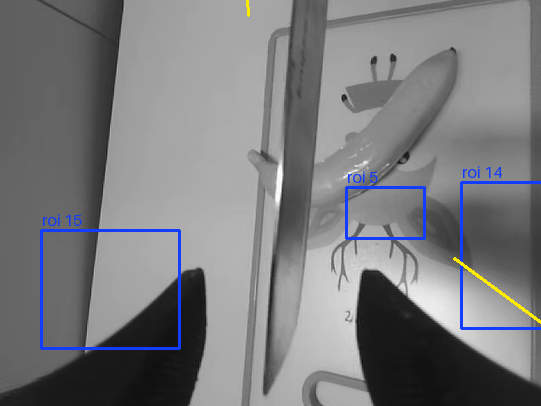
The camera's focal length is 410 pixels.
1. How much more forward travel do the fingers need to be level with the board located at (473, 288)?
Estimated 15.0 cm.
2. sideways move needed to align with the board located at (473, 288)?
About 13.9 cm right.
